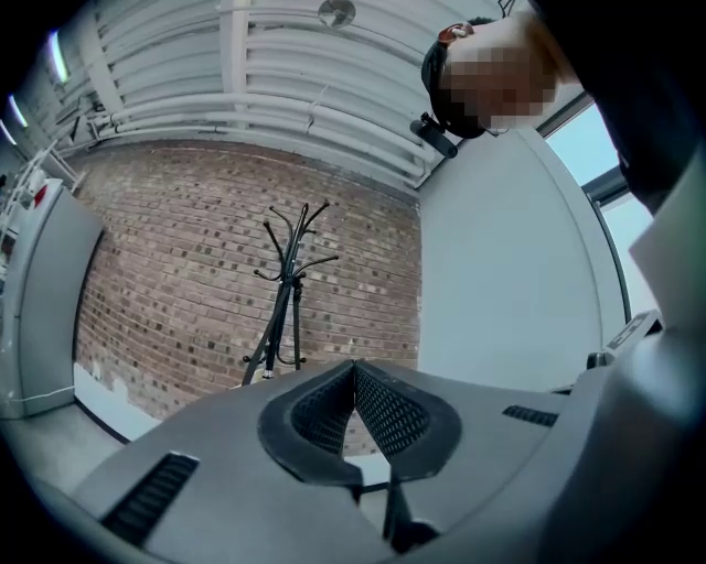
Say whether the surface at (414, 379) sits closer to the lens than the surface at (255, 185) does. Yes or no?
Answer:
Yes.
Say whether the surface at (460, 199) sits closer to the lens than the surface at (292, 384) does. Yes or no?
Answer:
No.
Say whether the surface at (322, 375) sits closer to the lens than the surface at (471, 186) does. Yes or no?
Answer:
Yes.
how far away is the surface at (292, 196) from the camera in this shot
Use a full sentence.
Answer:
Looking through the camera, the surface at (292, 196) is about 42.6 in away.
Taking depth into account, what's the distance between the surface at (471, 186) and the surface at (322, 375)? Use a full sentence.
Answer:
The straight-line distance between the surface at (471, 186) and the surface at (322, 375) is 56.7 in.
